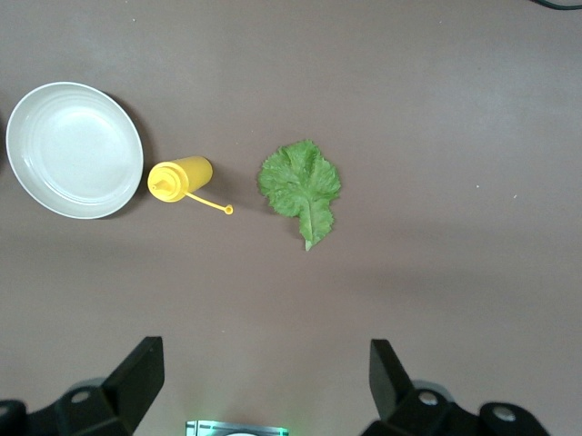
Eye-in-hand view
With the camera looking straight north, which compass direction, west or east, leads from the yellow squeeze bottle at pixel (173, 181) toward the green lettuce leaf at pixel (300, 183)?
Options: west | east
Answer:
east
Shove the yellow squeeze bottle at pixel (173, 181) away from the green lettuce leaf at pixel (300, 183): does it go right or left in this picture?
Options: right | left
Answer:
left
